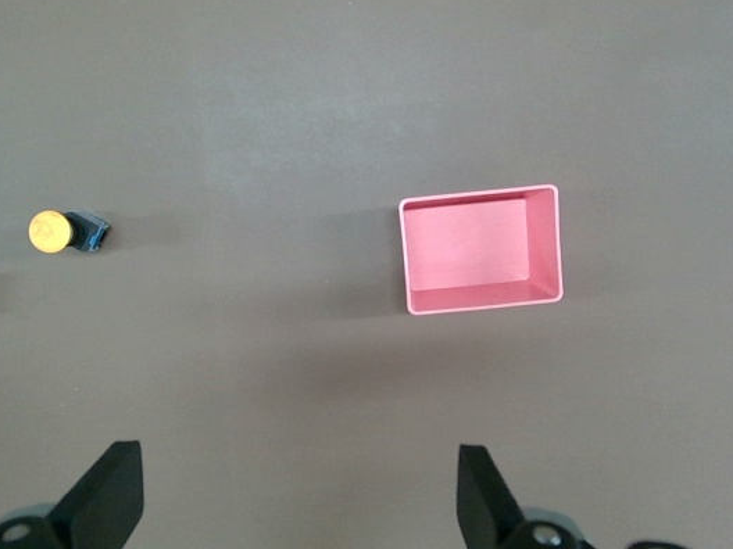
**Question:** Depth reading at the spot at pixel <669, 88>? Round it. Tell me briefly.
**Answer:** Close to 21 inches.

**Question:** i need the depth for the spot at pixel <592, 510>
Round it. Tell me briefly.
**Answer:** 24 inches, roughly.

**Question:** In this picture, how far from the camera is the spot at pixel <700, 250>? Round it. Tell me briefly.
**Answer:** Close to 23 inches.

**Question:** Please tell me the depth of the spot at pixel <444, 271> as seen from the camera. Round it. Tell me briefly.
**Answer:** The camera is 22 inches from the spot at pixel <444, 271>.

